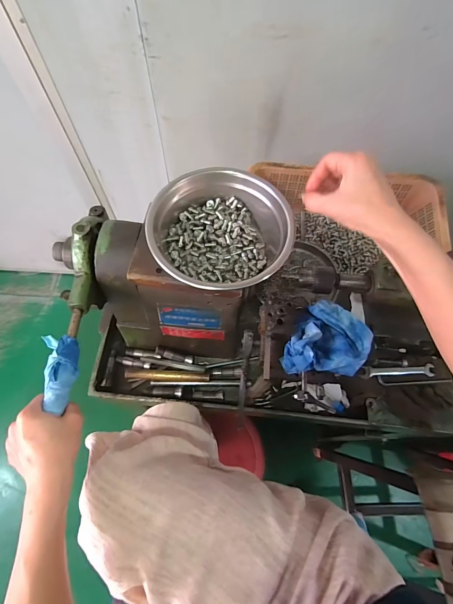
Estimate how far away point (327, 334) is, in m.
0.41
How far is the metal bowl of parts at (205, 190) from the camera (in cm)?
39.5
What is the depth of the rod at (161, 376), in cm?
60.6
